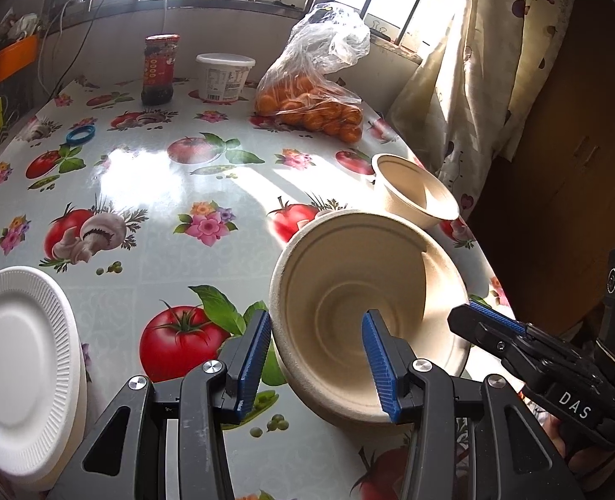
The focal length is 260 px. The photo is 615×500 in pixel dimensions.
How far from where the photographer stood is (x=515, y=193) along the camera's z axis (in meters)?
0.726

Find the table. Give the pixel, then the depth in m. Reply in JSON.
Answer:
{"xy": [147, 187], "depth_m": 0.237}

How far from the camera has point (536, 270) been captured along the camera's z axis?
26.60 inches

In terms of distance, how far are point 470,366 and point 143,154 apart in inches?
17.74

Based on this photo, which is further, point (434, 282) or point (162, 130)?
point (162, 130)

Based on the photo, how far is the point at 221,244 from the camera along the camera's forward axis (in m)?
0.221

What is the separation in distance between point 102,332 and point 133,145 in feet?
0.849

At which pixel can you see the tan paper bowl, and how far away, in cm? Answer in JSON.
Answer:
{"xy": [350, 288], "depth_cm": 17.9}

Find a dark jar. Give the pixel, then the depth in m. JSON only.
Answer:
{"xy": [160, 69], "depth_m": 0.317}

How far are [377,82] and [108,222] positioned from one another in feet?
2.410

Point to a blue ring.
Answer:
(80,135)

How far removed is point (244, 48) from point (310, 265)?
1.957 ft

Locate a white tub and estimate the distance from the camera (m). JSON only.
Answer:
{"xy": [225, 77], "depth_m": 0.379}

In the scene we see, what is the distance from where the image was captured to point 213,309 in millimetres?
181

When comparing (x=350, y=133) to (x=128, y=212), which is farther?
(x=350, y=133)

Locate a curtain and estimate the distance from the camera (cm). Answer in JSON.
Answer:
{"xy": [464, 94], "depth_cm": 46.1}

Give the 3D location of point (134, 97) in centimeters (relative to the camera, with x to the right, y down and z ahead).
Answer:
(-35.9, -31.4, 37.7)

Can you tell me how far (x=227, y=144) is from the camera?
0.327 m

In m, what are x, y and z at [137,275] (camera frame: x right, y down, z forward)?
(-0.137, 0.020, 0.176)

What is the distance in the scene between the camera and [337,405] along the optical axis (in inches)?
3.94

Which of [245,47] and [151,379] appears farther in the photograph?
[245,47]

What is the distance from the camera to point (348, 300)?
17.7 centimetres

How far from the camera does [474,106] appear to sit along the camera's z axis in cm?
45.6
